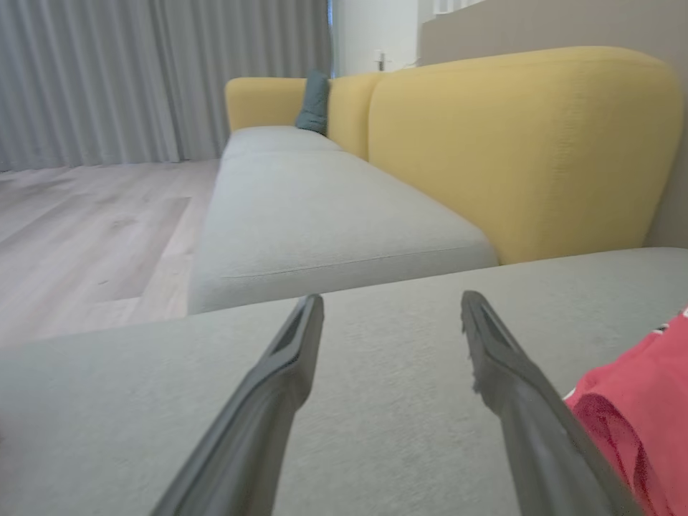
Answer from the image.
<question>Am I right that the spot at (51,149) is closer to the camera than the spot at (560,177), or not?</question>
<answer>No.</answer>
<question>Compute the depth of the spot at (117,310) in camera coordinates. Answer in cm. Round it. Tell me briefly.</question>
<answer>Around 110 cm.</answer>
<question>how far the spot at (51,149) from the spot at (56,364)
Answer in cm. Round it. Tell me briefly.</question>
<answer>~376 cm</answer>
<question>depth from camera for the spot at (56,364)
Answer in cm. Round it. Tell me briefly.</question>
<answer>About 33 cm from the camera.</answer>
